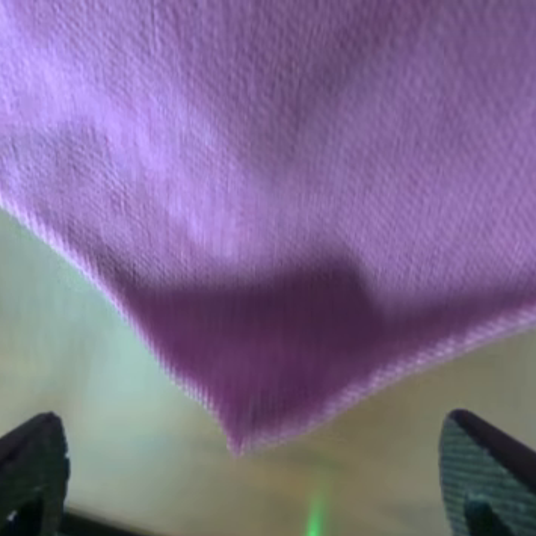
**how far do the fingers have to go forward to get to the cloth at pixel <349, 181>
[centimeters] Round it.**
5 cm

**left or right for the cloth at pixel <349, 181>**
right

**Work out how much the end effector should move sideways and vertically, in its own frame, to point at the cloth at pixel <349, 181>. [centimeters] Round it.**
3 cm to the right / 4 cm up

